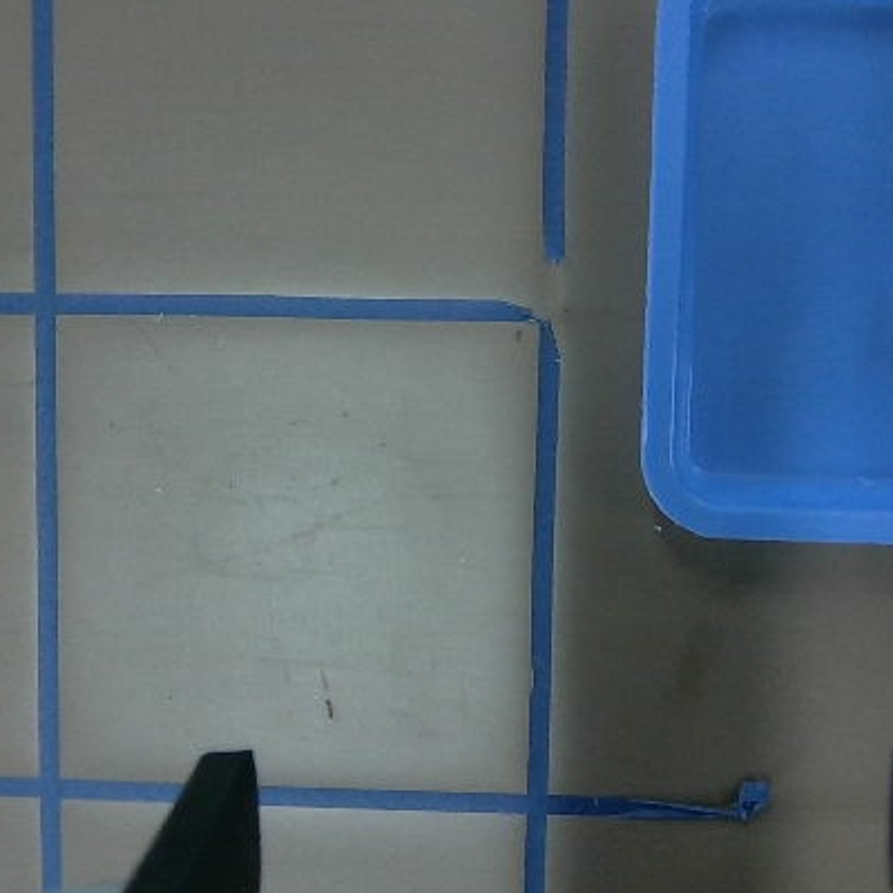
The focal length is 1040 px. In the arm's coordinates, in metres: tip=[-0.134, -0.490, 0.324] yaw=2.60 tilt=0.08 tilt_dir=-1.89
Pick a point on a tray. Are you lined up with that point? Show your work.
Tray: pixel (829, 141)
Spot straight below the gripper: (544, 486)
Offset right in the image: about 0.133 m
Offset up in the image: about 0.157 m
Image right, in the arm's axes = (cos(yaw), sin(yaw)) = (cos(2.60), sin(2.60)) = (-0.857, 0.516)
Image up, in the arm's axes = (-sin(yaw), cos(yaw)) = (-0.516, -0.857)
Move = offset right * image right + offset up * image up = 0.133 * (-0.857, 0.516) + 0.157 * (-0.516, -0.857) = (-0.195, -0.066) m
Target = tip + move = (-0.134, -0.490) + (-0.195, -0.066) = (-0.329, -0.556) m
Distance to move = sqrt((-0.195)^2 + (-0.066)^2) = 0.206 m
Lined up (within 0.02 m)? 0.206 >= 0.02, so no
